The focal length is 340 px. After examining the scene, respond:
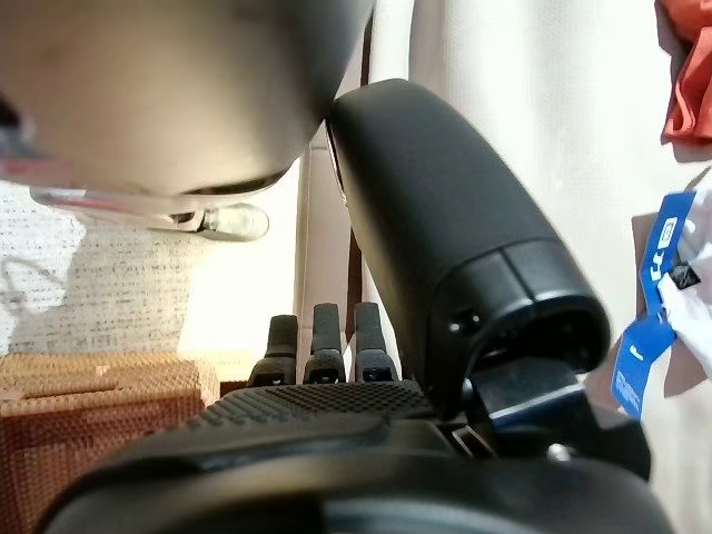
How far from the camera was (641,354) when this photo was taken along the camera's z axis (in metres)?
0.299

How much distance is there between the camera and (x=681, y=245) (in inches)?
11.58

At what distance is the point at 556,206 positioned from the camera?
28.9cm

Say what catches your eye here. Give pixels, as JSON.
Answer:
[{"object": "brown wicker basket", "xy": [88, 395]}]

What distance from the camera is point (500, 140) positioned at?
299mm
